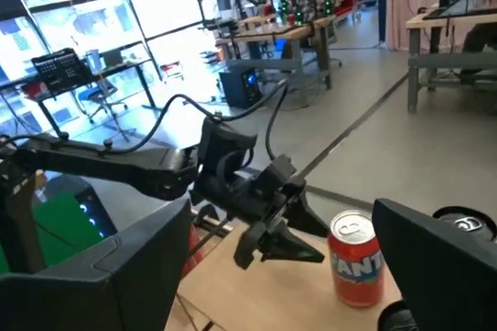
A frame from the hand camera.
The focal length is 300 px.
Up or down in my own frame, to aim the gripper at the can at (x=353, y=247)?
down
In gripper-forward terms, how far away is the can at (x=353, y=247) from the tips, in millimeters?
187mm
